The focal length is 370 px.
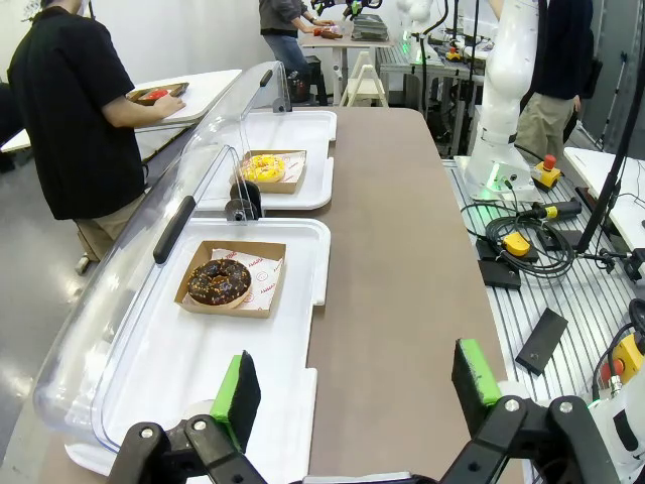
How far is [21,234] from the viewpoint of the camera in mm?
1976

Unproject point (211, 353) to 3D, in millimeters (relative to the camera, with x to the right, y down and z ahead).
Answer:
(-143, 138, 446)

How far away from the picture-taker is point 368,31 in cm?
191.9

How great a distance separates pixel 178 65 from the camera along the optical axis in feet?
8.40

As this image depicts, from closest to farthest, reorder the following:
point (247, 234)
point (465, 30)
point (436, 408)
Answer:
point (436, 408) < point (247, 234) < point (465, 30)

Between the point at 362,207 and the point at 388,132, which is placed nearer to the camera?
the point at 362,207

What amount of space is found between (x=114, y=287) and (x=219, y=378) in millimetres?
176

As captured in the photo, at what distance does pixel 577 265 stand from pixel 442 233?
0.43 m

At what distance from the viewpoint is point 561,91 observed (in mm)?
1154

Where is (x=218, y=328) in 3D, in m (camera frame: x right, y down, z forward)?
(-0.141, 0.110, 0.476)

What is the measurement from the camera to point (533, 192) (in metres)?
0.93

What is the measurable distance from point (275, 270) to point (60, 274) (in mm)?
1823

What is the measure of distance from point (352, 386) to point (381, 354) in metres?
0.06

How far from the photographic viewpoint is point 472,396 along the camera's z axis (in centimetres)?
11.5

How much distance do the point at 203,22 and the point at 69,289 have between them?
2212mm

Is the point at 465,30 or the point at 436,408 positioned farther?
the point at 465,30

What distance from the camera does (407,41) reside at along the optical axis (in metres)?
2.23

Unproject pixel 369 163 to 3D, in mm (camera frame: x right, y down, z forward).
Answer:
(106, -185, 795)

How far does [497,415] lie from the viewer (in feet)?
0.30

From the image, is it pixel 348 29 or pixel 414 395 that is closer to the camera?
pixel 414 395

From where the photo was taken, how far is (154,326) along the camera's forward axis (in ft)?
1.58

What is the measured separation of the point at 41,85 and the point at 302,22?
77.11 inches

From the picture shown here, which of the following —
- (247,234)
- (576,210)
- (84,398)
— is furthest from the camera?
(576,210)
